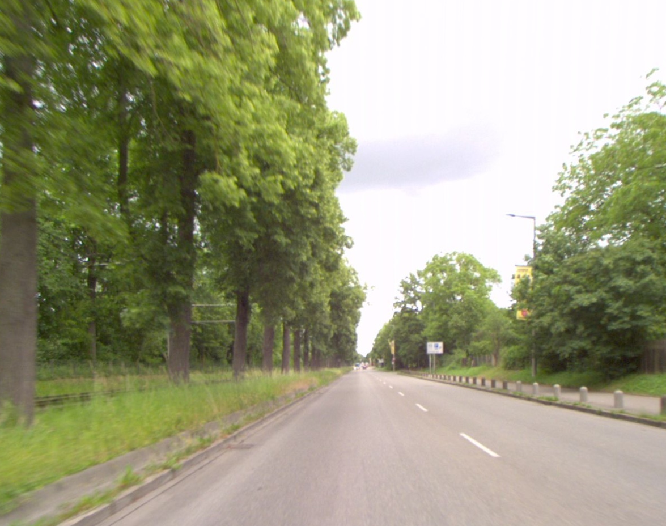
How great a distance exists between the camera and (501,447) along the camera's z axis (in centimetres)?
945

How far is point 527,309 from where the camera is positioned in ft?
99.8

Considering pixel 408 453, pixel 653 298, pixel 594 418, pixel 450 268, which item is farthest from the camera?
pixel 450 268

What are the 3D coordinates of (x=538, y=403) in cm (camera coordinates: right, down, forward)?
(843, 570, 2007)

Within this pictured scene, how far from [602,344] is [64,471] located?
23.4 meters

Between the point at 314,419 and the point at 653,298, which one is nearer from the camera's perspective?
the point at 314,419

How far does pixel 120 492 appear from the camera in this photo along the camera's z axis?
585cm

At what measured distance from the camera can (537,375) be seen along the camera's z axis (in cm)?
3243

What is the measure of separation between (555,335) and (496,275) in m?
51.4

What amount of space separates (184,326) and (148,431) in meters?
5.96

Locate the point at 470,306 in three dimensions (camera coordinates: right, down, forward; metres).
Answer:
(19.01, 6.17, 70.53)

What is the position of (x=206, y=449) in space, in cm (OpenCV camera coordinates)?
(-231, 340, 907)

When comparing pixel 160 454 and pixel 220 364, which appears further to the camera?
pixel 220 364

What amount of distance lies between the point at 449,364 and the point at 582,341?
5152 centimetres

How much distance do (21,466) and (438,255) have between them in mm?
77613

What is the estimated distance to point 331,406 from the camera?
2062 centimetres

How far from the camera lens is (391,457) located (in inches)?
346

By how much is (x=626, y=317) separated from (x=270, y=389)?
15.4 metres

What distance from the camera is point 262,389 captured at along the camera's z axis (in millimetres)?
19096

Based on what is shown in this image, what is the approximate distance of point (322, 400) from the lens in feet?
77.8

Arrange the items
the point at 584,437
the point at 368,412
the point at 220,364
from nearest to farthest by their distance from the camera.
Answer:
the point at 584,437
the point at 368,412
the point at 220,364

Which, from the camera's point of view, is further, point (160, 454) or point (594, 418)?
point (594, 418)

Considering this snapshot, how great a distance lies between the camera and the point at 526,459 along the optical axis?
816 centimetres
